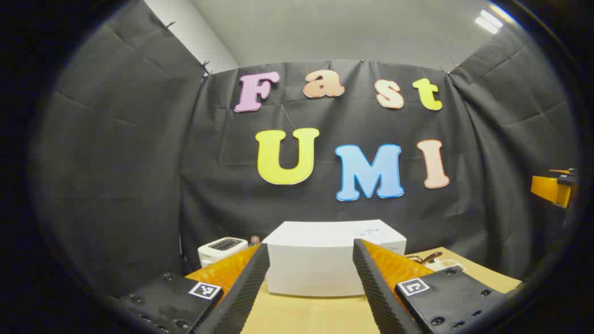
How much farther away does the spot at pixel x=265, y=45 sit than the spot at pixel x=452, y=179 in centimeters? Digits only.

122.2

From the spot at pixel x=390, y=93, how far is the spot at pixel x=199, y=207 in centimeters? Digits only.

143.7

So how much further back is the spot at pixel x=271, y=127 than the spot at pixel x=388, y=180, then in centimeters? Digits only.

14.6

How far would I have to move to get from the spot at pixel x=335, y=105 to the spot at pixel x=271, y=127 in a straight line in centimeters? Digits only.

41.0

